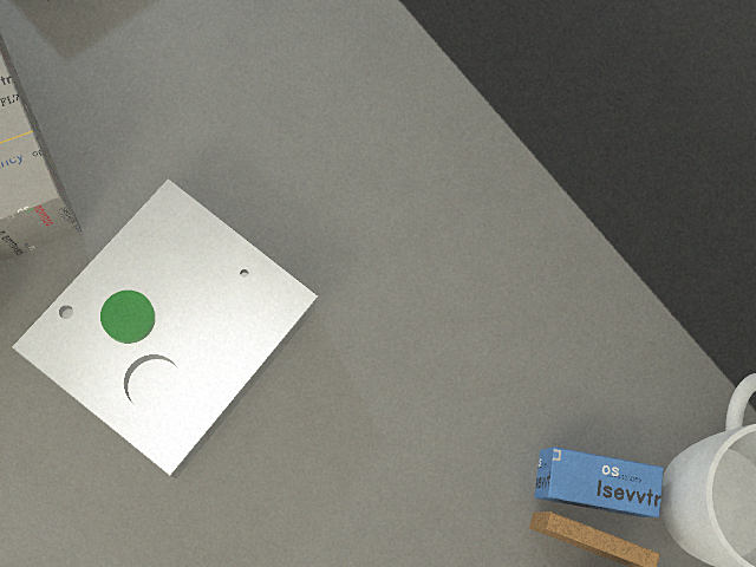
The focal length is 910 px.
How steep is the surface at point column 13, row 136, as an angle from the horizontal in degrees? 0
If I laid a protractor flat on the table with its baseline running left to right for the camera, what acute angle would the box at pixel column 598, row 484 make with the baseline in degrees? 10
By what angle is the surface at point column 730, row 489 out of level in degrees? 0
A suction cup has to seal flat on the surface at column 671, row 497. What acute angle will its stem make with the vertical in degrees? 84
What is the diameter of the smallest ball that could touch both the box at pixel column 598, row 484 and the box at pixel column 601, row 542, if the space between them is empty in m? 0.008
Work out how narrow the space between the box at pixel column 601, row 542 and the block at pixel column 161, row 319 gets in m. 0.188
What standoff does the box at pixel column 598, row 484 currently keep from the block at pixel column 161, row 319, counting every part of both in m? 0.170
